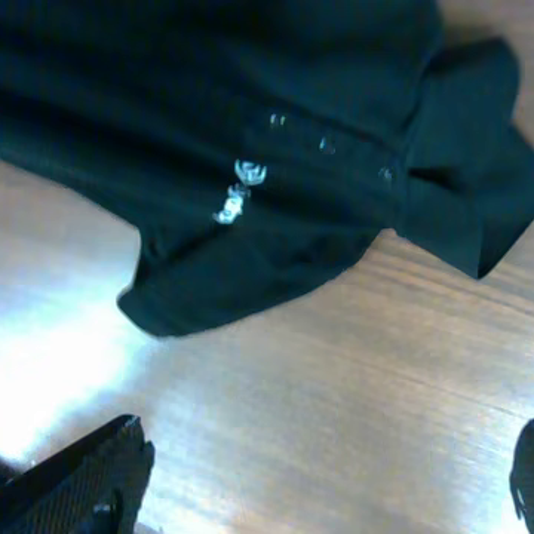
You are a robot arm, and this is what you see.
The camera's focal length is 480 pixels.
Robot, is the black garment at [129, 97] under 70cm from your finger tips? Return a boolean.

true

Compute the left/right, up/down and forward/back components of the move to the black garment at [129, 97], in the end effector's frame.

14.5cm left, 3.9cm up, 28.6cm forward

